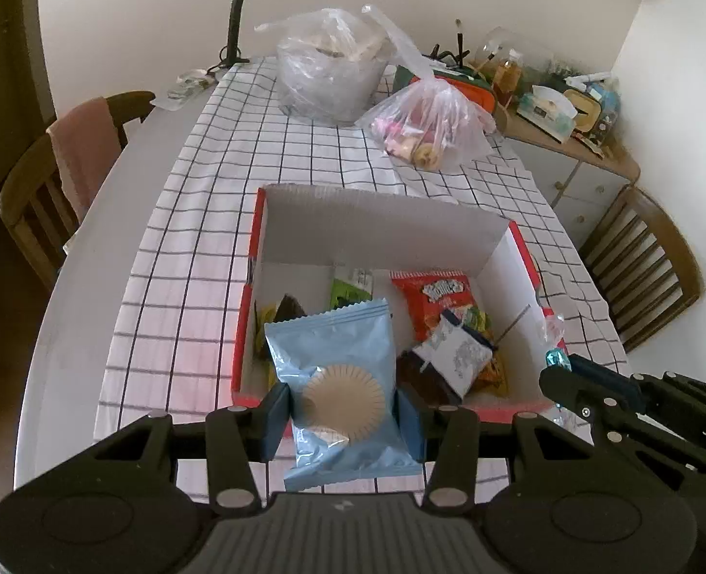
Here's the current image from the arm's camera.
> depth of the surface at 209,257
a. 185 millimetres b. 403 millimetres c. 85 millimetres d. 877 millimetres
b
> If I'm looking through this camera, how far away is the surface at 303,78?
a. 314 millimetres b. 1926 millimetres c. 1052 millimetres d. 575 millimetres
d
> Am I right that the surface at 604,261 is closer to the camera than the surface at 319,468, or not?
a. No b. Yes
a
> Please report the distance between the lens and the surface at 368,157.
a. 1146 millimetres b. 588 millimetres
b
